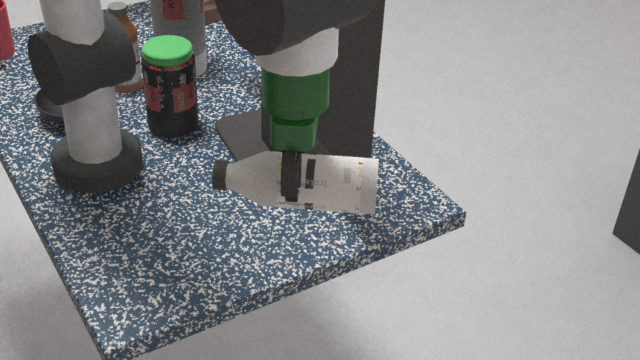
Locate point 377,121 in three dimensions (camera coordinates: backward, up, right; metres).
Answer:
(-2.676, 0.188, 0.184)

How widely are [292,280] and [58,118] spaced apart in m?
0.48

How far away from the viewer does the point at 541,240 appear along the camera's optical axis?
2.24 meters

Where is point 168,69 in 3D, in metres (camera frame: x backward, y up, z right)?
(-1.225, 0.161, -0.221)

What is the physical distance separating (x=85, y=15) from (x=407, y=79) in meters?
1.93

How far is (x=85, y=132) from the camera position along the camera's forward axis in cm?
115.1

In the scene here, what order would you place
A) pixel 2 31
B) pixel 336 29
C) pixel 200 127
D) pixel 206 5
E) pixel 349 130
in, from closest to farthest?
pixel 336 29 < pixel 349 130 < pixel 200 127 < pixel 2 31 < pixel 206 5

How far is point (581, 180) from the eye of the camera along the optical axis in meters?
2.46

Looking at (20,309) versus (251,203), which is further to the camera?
(20,309)

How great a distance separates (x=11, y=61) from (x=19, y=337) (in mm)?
721

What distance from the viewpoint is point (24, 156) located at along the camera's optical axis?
4.102ft

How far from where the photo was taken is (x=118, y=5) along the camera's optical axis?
4.390 feet

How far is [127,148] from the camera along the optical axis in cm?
121.4

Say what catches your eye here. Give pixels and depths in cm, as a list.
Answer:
- jar (170, 86): 124.0 cm
- bottle (316, 187): 81.0 cm

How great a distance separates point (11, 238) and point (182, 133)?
1.07 metres

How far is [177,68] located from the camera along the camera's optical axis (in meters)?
1.23

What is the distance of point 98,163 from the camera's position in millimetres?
1183

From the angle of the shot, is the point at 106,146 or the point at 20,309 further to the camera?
the point at 20,309
